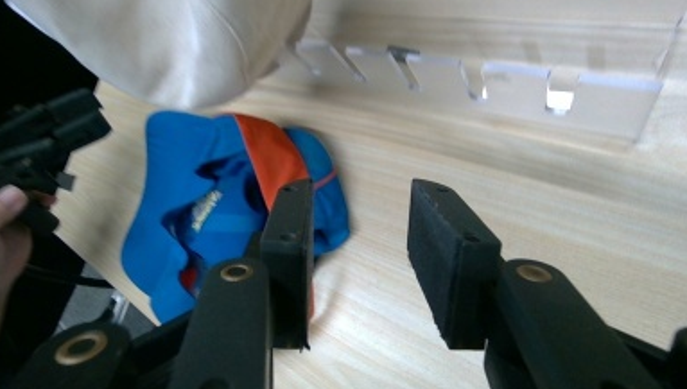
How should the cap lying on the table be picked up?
Gently, without crushing its shape.
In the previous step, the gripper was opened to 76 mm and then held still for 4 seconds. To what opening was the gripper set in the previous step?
The gripper was opened to 76 mm.
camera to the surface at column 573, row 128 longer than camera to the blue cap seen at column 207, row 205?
nope
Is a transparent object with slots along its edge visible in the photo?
Yes, a transparent object with slots along its edge is visible.
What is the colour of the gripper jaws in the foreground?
The gripper jaws are black.
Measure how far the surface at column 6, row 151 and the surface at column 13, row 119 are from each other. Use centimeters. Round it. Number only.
5
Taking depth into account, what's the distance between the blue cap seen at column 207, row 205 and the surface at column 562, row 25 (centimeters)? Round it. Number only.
27
